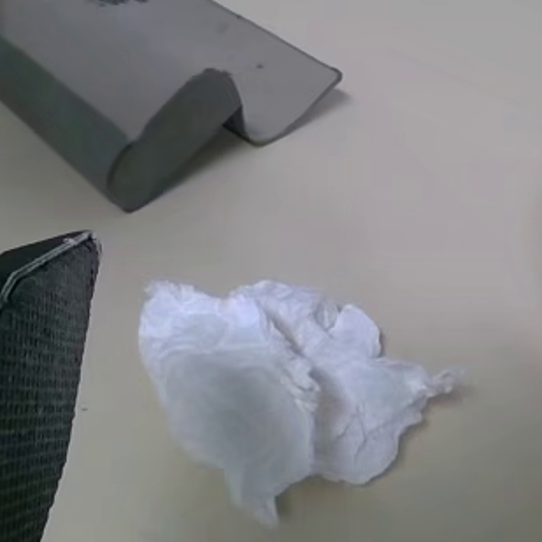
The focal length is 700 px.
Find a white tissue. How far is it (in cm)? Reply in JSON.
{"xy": [276, 386], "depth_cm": 16.0}
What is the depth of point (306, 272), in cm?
22.6
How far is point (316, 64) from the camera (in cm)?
32.2
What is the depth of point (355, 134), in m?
0.290
